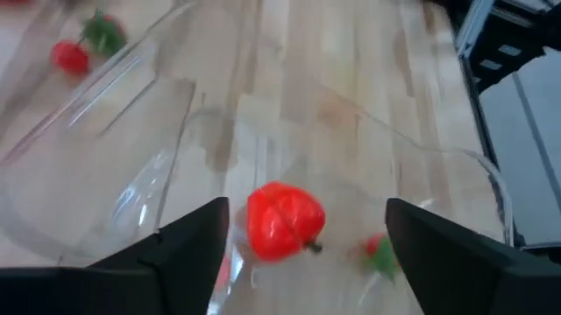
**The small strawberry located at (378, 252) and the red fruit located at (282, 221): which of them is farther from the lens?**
My answer is the small strawberry.

